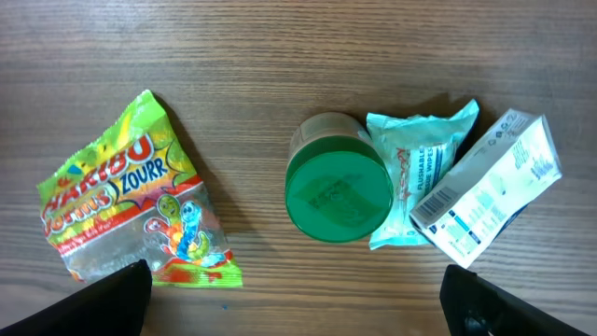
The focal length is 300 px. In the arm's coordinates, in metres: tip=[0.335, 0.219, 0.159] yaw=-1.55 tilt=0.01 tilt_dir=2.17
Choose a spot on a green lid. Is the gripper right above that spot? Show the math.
Green lid: pixel (339, 182)
Where the gripper would land: (298, 154)
Gap right in the picture ~ 0.025 m
Gap up in the picture ~ -0.013 m
Picture right, in the arm's axes = (cos(yaw), sin(yaw)) = (cos(-1.55), sin(-1.55)) = (0.021, -1.000)
Picture up, in the arm's axes = (-sin(yaw), cos(yaw)) = (1.000, 0.021)
Move = gap right * picture right + gap up * picture up = 0.025 * (0.021, -1.000) + (-0.013) * (1.000, 0.021) = (-0.012, -0.025) m
New position = tip + move = (0.335, 0.219) + (-0.012, -0.025) = (0.323, 0.194) m
Length of the move = sqrt((-0.012)**2 + (-0.025)**2) = 0.028 m
Lined up (within 0.02 m)? 0.028 >= 0.02, so no
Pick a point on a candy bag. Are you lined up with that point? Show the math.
Candy bag: pixel (127, 210)
Where the gripper would land: (298, 154)
Gap right in the picture ~ -0.131 m
Gap up in the picture ~ -0.055 m
Picture right, in the arm's axes = (cos(yaw), sin(yaw)) = (cos(-1.55), sin(-1.55)) = (0.021, -1.000)
Picture up, in the arm's axes = (-sin(yaw), cos(yaw)) = (1.000, 0.021)
Move = gap right * picture right + gap up * picture up = -0.131 * (0.021, -1.000) + (-0.055) * (1.000, 0.021) = (-0.058, 0.130) m
New position = tip + move = (0.335, 0.219) + (-0.058, 0.130) = (0.277, 0.349) m
Length of the move = sqrt((-0.058)**2 + 0.130**2) = 0.142 m
Lined up (within 0.02 m)? 0.142 >= 0.02, so no
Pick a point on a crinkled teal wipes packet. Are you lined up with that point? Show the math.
Crinkled teal wipes packet: pixel (417, 141)
Where the gripper would land: (298, 154)
Gap right in the picture ~ 0.087 m
Gap up in the picture ~ -0.004 m
Picture right, in the arm's axes = (cos(yaw), sin(yaw)) = (cos(-1.55), sin(-1.55)) = (0.021, -1.000)
Picture up, in the arm's axes = (-sin(yaw), cos(yaw)) = (1.000, 0.021)
Move = gap right * picture right + gap up * picture up = 0.087 * (0.021, -1.000) + (-0.004) * (1.000, 0.021) = (-0.002, -0.087) m
New position = tip + move = (0.335, 0.219) + (-0.002, -0.087) = (0.333, 0.132) m
Length of the move = sqrt((-0.002)**2 + (-0.087)**2) = 0.087 m
Lined up (within 0.02 m)? 0.087 >= 0.02, so no
